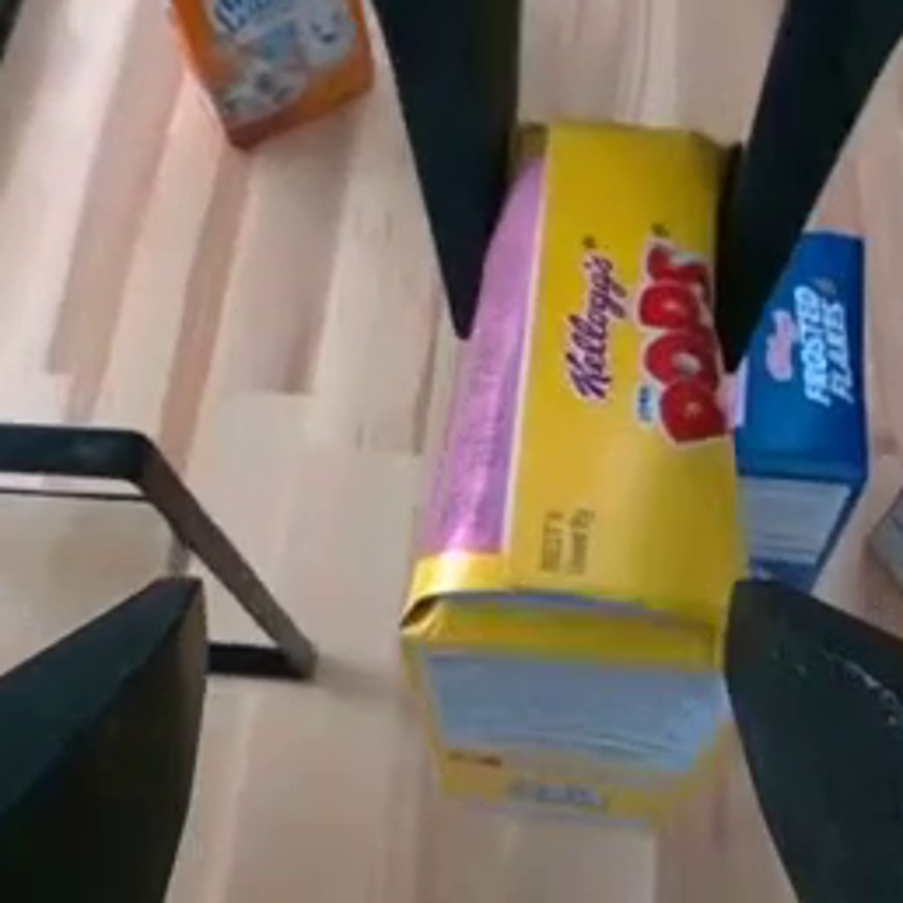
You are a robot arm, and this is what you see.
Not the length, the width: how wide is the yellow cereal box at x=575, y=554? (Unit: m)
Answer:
0.033 m
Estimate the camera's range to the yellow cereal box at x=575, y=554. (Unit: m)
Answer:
0.120 m
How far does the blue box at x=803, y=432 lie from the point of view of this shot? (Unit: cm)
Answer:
27.0 cm
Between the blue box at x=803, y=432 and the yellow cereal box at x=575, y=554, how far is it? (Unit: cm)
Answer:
17.1 cm
